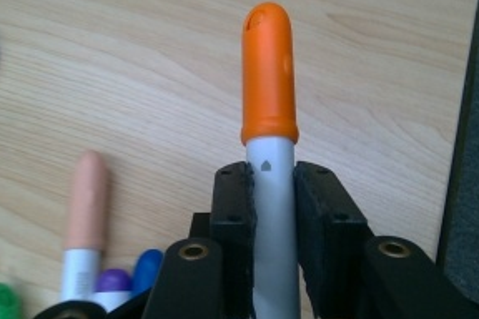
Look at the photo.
How wide is the orange-capped marker at pixel (270, 92), so I know how far to open the claw?
=> About 1.7 centimetres across.
